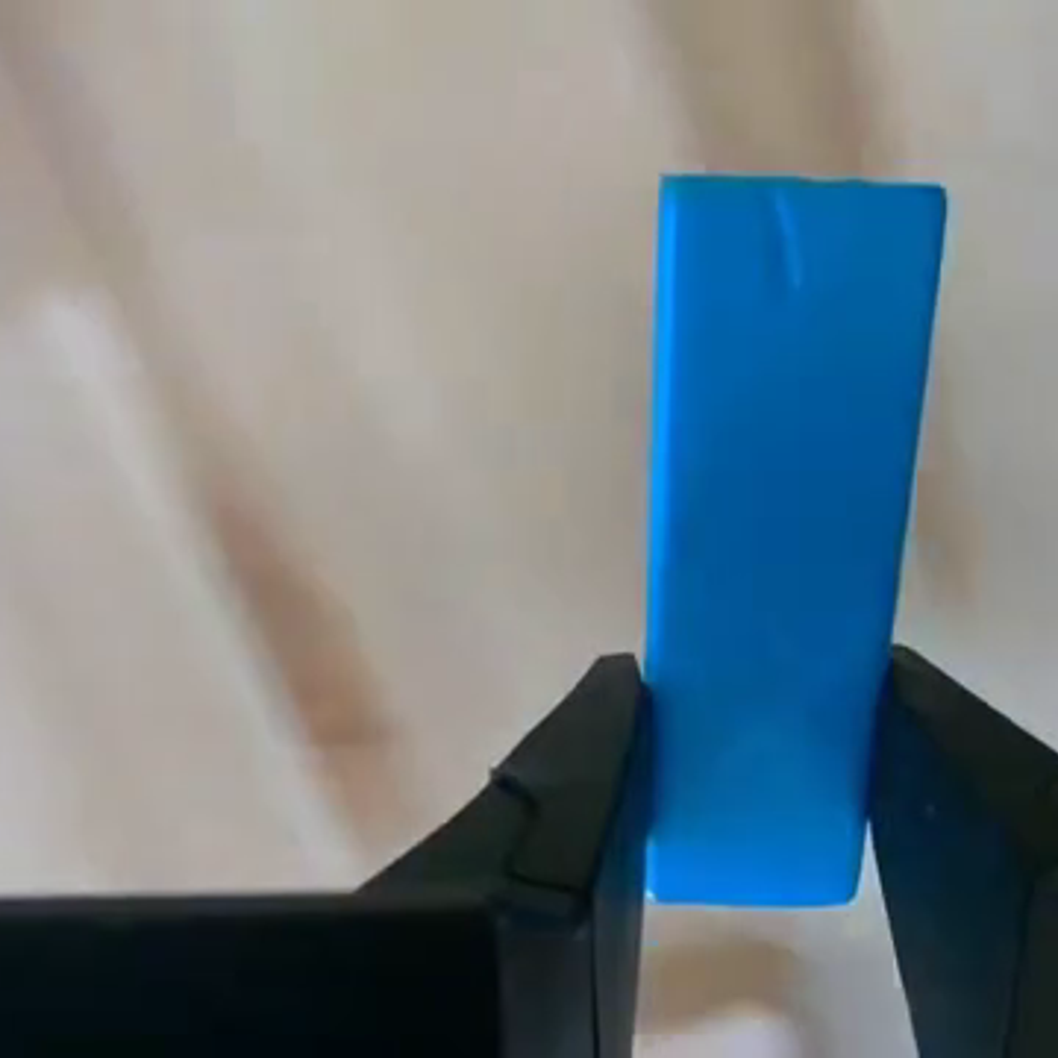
Question: Sanity check: how long is the blue bar block really? No need to be exact. Say it as you would aloud.
Answer: Seventy millimetres

Question: Before I do anything, I need to know how wide the blue bar block is. No need to be exact. Say it as you would aloud.
Answer: Twenty-three millimetres

Question: What distance is the blue bar block from the camera at? No need to be exact. Say it as you would aloud.
Answer: Eighty-one millimetres

